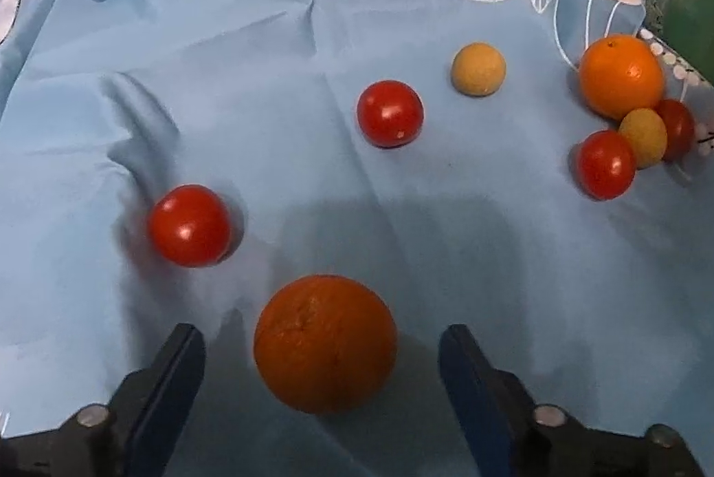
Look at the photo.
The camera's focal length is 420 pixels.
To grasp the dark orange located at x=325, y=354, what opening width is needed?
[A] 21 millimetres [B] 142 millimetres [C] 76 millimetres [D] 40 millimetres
D
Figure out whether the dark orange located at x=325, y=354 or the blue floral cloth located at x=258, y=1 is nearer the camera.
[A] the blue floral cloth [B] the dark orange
B
